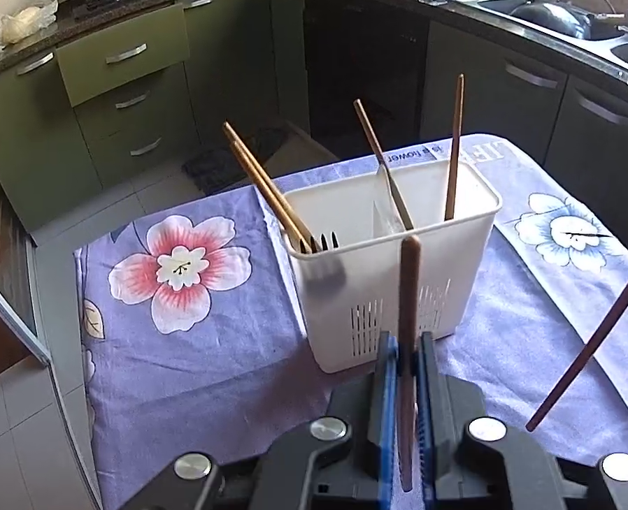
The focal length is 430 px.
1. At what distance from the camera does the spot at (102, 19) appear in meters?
approximately 1.195 m
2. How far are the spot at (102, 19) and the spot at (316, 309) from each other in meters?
approximately 1.445 m
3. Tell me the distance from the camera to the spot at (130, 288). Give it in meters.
approximately 0.451 m
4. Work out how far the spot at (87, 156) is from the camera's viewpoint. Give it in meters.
approximately 1.509 m
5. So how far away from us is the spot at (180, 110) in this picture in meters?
approximately 1.625 m
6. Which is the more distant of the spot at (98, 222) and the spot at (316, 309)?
the spot at (98, 222)
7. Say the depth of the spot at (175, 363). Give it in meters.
approximately 0.383 m
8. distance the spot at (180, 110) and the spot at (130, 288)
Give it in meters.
approximately 1.370 m
